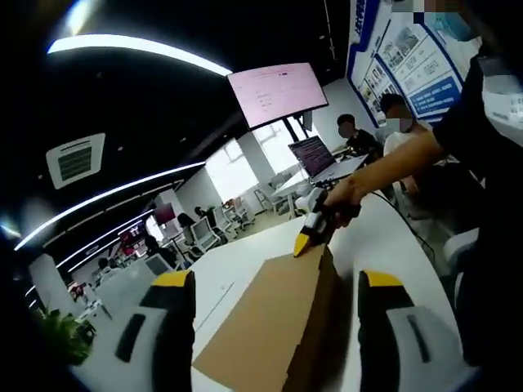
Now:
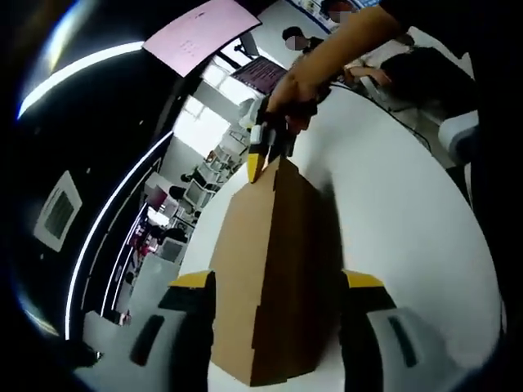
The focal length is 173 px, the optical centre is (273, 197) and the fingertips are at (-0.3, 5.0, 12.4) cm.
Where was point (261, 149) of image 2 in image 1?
[311, 232]
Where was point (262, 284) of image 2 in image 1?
[300, 341]
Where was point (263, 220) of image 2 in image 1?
[305, 291]
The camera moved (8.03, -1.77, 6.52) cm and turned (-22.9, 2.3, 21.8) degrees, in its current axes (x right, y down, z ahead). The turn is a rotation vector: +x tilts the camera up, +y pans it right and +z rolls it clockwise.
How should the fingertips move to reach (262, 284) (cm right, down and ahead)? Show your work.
In image 1: (300, 341)
Lens distortion: too large to triangulate
Depth ≈ 14.0 cm
Right of the camera ≈ -1.0 cm
Down from the camera ≈ 7.8 cm
Offset = (right, down, depth) - fingertips = (-1.0, 7.8, 14.0) - (-0.3, 5.0, 12.4) = (-0.7, 2.8, 1.6) cm
If I closed now, would that point be between the fingertips? no
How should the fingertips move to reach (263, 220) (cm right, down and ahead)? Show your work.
In image 1: (305, 291)
Lens distortion: too large to triangulate
Depth ≈ 20.0 cm
Right of the camera = (x - centre x) × depth / focal length = (263 - 273) × 20.0 / 173 = -1.2 cm
Down from the camera = (y - centre y) × depth / focal length = (220 - 197) × 20.0 / 173 = 2.7 cm
Offset = (right, down, depth) - fingertips = (-1.2, 2.7, 20.0) - (-0.3, 5.0, 12.4) = (-0.9, -2.3, 7.6) cm
If I closed now, would that point be between the fingertips? no
